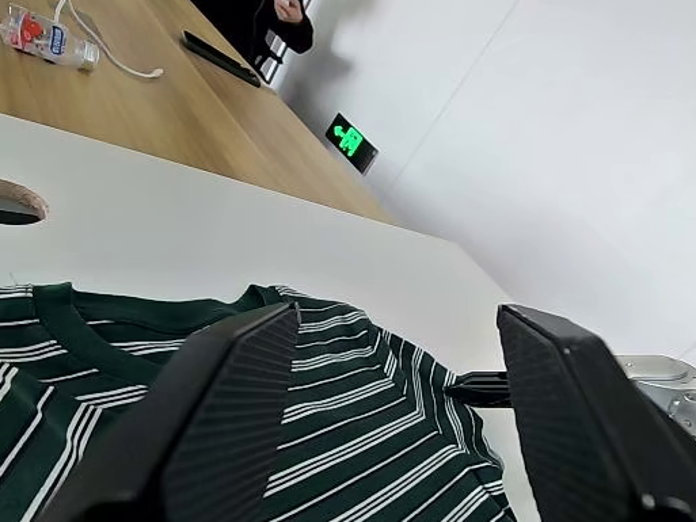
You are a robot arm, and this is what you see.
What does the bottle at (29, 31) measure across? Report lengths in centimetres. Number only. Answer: 3.8
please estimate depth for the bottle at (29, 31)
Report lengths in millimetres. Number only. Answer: 388
